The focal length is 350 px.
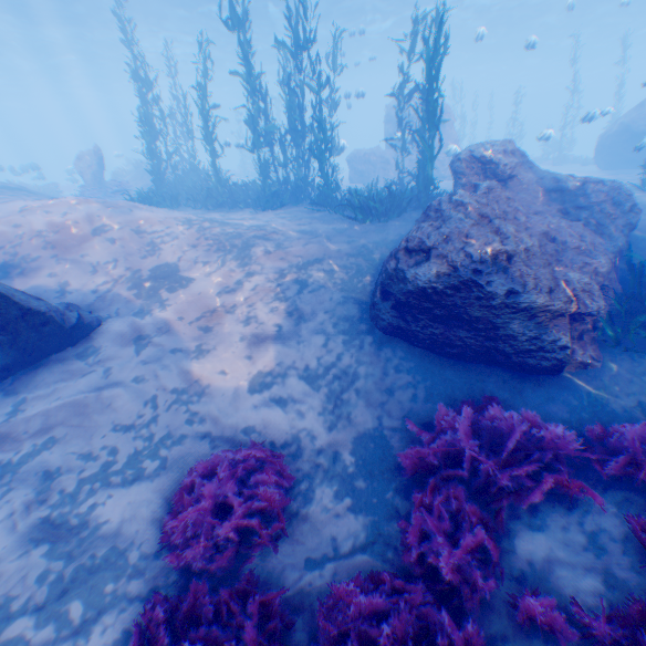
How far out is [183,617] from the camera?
11.1 feet

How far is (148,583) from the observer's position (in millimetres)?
3754

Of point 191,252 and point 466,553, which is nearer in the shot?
point 466,553

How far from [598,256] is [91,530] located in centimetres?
868

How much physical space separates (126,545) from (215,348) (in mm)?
2855

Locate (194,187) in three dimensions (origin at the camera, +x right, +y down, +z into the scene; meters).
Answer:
(-5.57, -5.88, 15.27)

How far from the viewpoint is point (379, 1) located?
2749 centimetres

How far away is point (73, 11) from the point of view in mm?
26449

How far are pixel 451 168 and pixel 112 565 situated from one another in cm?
983

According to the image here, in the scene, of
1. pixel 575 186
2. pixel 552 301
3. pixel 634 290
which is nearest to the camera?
pixel 552 301

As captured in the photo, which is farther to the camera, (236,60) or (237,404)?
(236,60)

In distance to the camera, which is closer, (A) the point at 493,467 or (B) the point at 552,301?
(A) the point at 493,467

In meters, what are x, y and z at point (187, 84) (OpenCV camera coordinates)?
(-20.26, -35.75, 52.48)

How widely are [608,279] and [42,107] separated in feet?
293

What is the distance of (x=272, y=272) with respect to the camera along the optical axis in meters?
7.43

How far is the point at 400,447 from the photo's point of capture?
4.89m

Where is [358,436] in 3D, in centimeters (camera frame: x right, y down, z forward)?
(52, 161, 507)

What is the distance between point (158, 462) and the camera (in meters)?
4.72

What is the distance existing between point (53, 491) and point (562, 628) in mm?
5419

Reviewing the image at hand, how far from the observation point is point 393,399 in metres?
5.43

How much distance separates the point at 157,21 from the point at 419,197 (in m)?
33.0

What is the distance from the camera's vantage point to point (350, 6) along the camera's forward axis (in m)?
28.0

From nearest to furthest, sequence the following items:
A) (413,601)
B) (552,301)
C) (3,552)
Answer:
1. (413,601)
2. (3,552)
3. (552,301)
